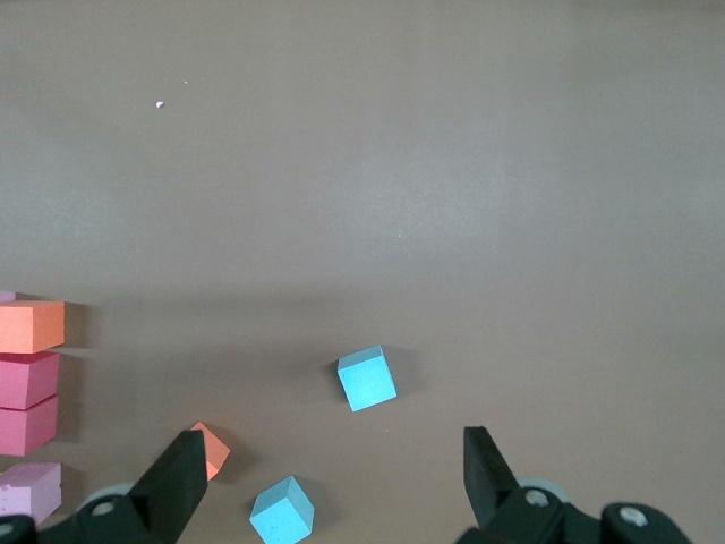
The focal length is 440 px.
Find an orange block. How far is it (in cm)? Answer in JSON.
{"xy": [31, 323], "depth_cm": 53.8}
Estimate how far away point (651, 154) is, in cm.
60.2
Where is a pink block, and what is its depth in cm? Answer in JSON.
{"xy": [28, 376], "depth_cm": 54.6}
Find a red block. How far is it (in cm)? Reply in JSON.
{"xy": [28, 427], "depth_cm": 55.5}
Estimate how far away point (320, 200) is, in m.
0.60
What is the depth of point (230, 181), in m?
0.60
